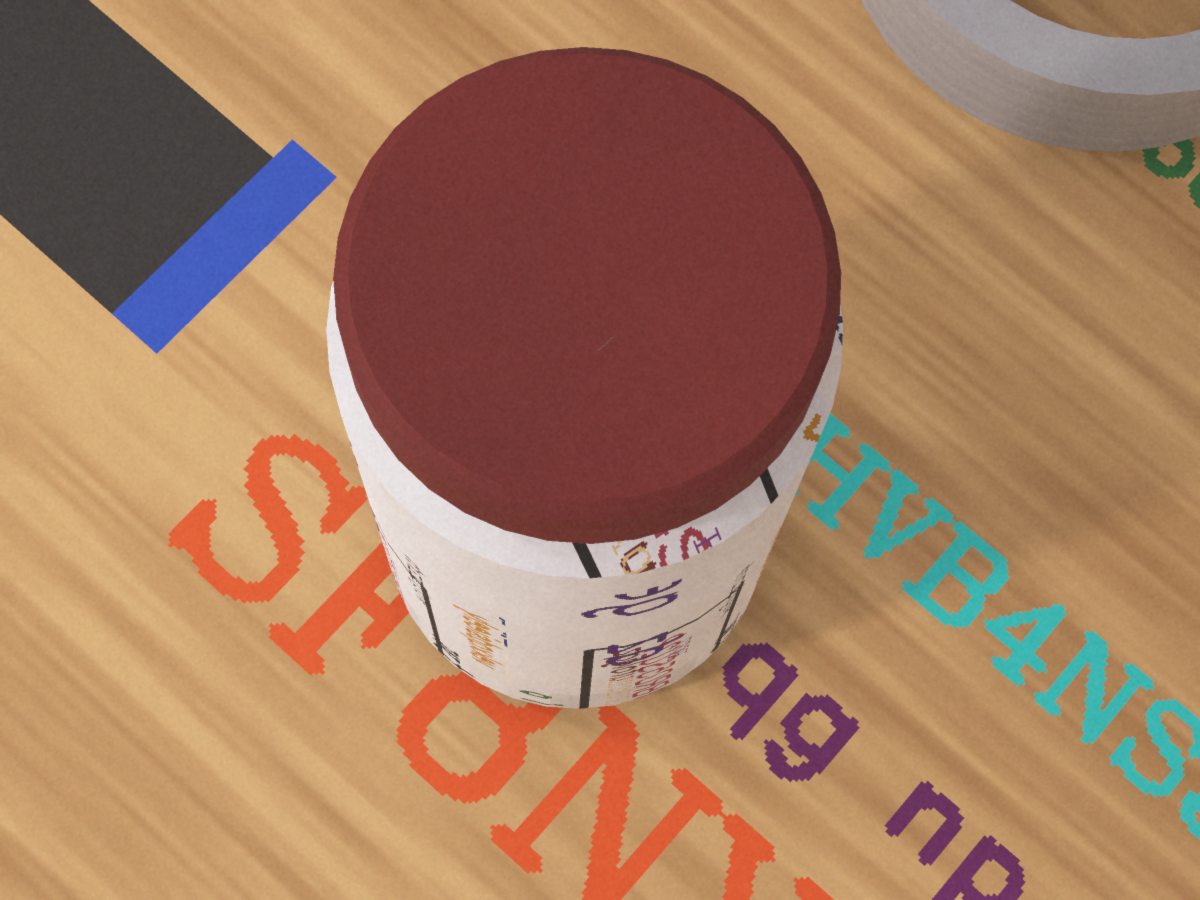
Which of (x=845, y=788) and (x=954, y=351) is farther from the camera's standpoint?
(x=954, y=351)

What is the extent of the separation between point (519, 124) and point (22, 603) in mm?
157

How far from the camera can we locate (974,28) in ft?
1.216

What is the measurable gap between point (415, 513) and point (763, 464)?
0.045m

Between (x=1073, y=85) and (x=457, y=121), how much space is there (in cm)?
15.7

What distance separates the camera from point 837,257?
0.250 metres

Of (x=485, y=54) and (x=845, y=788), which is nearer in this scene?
(x=845, y=788)

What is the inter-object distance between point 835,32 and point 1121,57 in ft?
0.187

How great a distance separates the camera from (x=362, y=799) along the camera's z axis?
351 mm

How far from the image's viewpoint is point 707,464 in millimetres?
240

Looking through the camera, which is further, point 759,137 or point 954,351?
point 954,351

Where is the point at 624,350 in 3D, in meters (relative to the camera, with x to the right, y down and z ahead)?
(0.003, -0.012, 0.244)

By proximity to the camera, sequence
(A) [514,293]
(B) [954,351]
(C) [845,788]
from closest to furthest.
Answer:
(A) [514,293] < (C) [845,788] < (B) [954,351]

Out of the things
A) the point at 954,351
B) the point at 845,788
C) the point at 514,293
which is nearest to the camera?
the point at 514,293

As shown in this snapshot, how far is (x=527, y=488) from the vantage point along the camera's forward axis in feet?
0.783

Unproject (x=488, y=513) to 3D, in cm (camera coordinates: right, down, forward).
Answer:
(-1.4, 0.8, 24.6)

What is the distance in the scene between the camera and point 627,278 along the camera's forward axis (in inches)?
9.71

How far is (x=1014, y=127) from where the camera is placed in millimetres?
388

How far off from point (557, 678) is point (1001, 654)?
8.7 centimetres

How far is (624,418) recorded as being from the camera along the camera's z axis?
0.242 metres

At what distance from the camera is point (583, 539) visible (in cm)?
24.8

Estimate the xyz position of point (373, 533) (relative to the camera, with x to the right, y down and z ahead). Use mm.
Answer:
(-41, 15, 365)

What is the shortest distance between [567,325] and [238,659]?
13.8cm
